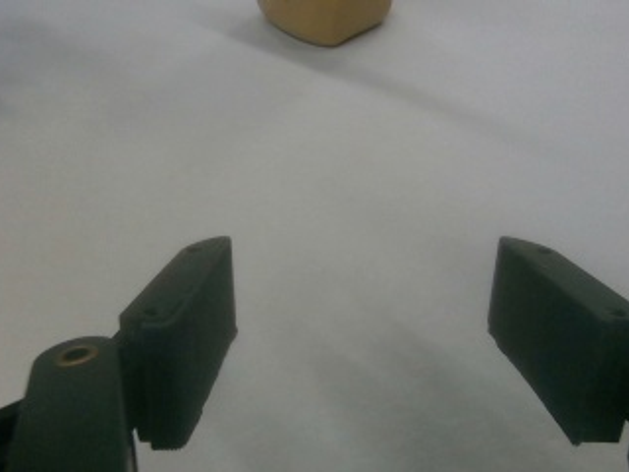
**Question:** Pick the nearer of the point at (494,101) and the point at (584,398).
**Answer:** The point at (584,398).

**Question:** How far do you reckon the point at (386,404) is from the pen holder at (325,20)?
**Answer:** Approximately 19.9 cm.

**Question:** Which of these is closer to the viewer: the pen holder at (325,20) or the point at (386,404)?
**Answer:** The point at (386,404).

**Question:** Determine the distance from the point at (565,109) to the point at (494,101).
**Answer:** Approximately 3.2 cm.

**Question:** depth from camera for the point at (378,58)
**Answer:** Approximately 23.5 cm.

